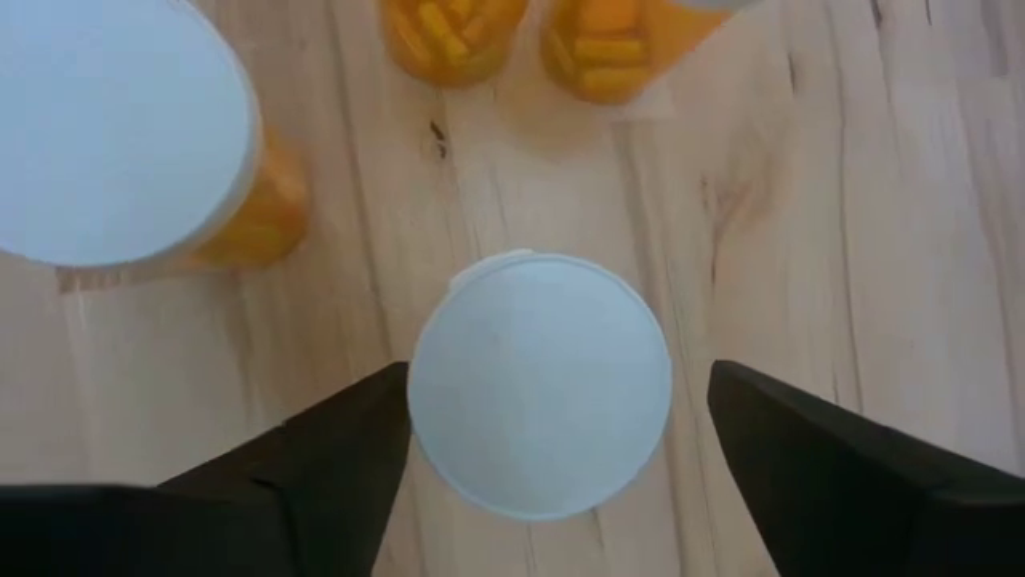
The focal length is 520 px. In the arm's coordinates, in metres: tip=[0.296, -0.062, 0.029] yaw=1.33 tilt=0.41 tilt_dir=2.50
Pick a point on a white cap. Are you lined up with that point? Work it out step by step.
White cap: at (542, 371)
Going straight down, the gripper lands at: (563, 379)
Offset right in the image ≈ -0.010 m
Offset up in the image ≈ 0.005 m
Image right, in the arm's axes = (cos(yaw), sin(yaw)) = (cos(1.33), sin(1.33)) = (0.238, 0.971)
Image up, in the arm's axes = (-sin(yaw), cos(yaw)) = (-0.971, 0.238)
Move = offset right × image right + offset up × image up = -0.010 × (0.238, 0.971) + 0.005 × (-0.971, 0.238) = (-0.007, -0.009) m
Target = tip + move = (0.296, -0.062) + (-0.007, -0.009) = (0.289, -0.071) m
Distance to move = √((-0.007)² + (-0.009)²) = 0.011 m
Lined up (within 0.02 m)? 0.011 < 0.02, so yes
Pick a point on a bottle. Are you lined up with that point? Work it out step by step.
Bottle: at (446, 34)
Going straight down, the gripper lands at: (563, 379)
Offset right in the image ≈ -0.023 m
Offset up in the image ≈ 0.086 m
Image right, in the arm's axes = (cos(yaw), sin(yaw)) = (cos(1.33), sin(1.33)) = (0.238, 0.971)
Image up, in the arm's axes = (-sin(yaw), cos(yaw)) = (-0.971, 0.238)
Move = offset right × image right + offset up × image up = -0.023 × (0.238, 0.971) + 0.086 × (-0.971, 0.238) = (-0.089, -0.002) m
Target = tip + move = (0.296, -0.062) + (-0.089, -0.002) = (0.207, -0.064) m
Distance to move = √((-0.089)² + (-0.002)²) = 0.089 m
Lined up (within 0.02 m)? 0.089 ≥ 0.02, so no
